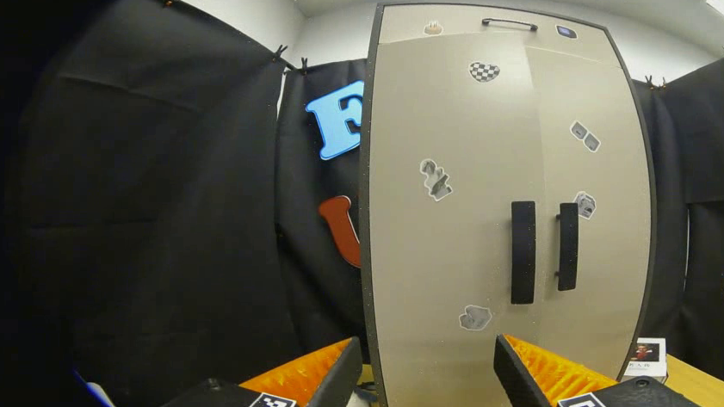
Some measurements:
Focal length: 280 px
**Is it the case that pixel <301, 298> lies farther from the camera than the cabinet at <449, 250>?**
Yes.

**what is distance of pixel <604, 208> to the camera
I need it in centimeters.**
Close to 30.1 centimeters.

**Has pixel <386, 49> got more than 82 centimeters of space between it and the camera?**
No.

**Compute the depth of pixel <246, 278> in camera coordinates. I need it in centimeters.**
Roughly 86.2 centimeters.

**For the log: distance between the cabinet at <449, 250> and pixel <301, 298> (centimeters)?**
That's roughly 89.7 centimeters.

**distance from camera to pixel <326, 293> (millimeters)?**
Approximately 1080 millimeters.

